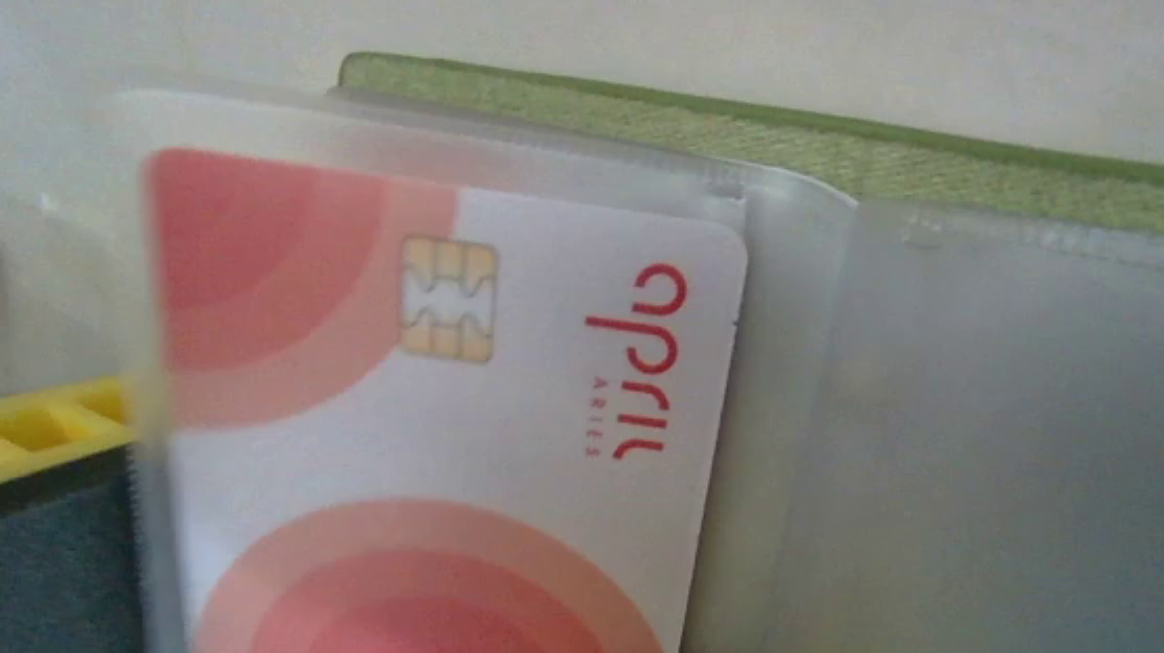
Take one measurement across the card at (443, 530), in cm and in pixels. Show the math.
Actual size ≈ 5.8 cm
Edges: (173, 494), (691, 564)
Apparent size = √((691 - 173)² + (564 - 494)²) = 523 px
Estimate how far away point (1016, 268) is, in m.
0.07
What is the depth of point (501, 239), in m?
0.07
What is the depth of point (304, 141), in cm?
7.7
